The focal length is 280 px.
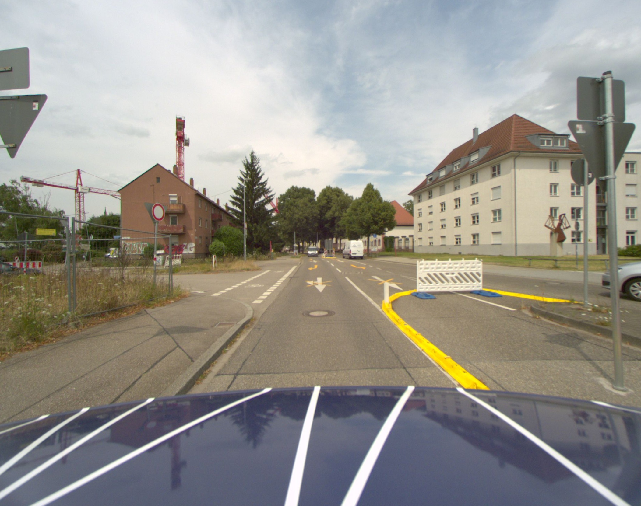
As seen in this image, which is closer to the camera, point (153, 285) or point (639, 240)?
point (153, 285)

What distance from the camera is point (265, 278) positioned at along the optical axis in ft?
52.0

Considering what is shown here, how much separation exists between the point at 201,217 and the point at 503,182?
39534 millimetres

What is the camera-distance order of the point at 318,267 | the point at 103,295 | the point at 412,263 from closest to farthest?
1. the point at 103,295
2. the point at 318,267
3. the point at 412,263

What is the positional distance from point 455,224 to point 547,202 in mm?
11513

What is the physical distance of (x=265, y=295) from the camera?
10.2 meters

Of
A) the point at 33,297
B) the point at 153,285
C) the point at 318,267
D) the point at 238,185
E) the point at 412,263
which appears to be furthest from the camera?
the point at 238,185

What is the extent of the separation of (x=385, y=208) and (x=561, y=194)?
1993 cm

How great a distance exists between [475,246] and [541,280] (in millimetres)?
25864

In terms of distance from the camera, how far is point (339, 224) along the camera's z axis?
6130 cm

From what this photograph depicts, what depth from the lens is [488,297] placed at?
27.0ft

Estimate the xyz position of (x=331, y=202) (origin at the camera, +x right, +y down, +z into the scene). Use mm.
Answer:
(2764, -12384, 68188)

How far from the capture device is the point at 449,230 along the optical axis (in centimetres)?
4284

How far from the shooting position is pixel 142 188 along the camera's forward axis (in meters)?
36.6

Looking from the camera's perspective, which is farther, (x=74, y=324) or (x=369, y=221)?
(x=369, y=221)

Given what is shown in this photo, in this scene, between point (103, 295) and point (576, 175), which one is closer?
point (103, 295)

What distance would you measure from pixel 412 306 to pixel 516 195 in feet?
102

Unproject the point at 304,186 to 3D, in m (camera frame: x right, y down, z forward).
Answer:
(-4.26, -18.18, 75.34)

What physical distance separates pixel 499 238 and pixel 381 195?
1671 centimetres

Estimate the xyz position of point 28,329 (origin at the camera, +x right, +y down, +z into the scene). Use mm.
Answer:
(-4537, 1187, 4281)

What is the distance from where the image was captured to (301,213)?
58407mm

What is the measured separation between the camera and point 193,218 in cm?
3745

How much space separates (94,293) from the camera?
557 centimetres
